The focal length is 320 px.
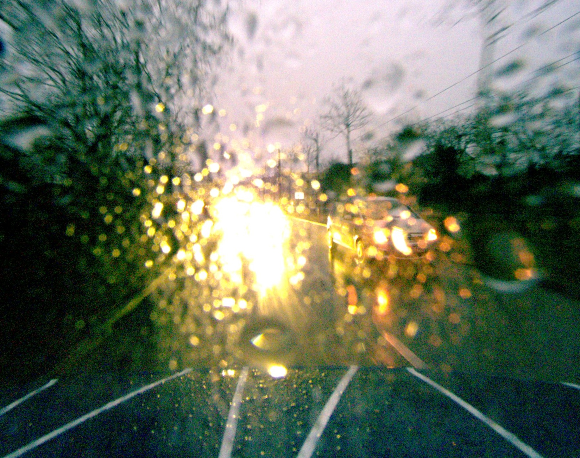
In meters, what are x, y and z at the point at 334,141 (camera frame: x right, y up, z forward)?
(2.50, 5.25, 19.31)

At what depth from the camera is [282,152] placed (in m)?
42.5

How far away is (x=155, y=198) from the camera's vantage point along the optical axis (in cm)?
2069

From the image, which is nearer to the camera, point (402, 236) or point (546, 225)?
point (402, 236)

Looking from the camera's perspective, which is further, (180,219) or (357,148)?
(357,148)

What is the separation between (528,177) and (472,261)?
3531 cm

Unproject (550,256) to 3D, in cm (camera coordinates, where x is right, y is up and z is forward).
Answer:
(607, -63, 862)

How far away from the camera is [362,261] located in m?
8.43

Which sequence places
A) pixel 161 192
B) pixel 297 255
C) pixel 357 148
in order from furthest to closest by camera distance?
pixel 357 148 > pixel 161 192 > pixel 297 255

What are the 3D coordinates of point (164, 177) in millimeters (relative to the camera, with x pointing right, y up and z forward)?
(-10203, 4137, 24561)

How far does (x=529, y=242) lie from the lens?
11397 mm

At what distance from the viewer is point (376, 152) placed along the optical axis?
1522 inches

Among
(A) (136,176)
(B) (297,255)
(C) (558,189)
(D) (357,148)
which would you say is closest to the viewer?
(B) (297,255)

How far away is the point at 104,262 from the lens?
659 cm

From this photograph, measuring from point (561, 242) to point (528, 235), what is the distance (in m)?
1.99

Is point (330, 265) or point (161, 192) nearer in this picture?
point (330, 265)

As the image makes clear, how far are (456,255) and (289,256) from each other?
14.0ft

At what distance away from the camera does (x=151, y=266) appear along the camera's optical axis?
23.7 ft

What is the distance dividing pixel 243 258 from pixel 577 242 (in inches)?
489

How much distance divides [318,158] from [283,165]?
1359 cm

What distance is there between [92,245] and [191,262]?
2.69m

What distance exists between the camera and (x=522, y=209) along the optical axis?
30.8m

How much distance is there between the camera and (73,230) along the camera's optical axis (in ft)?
24.6
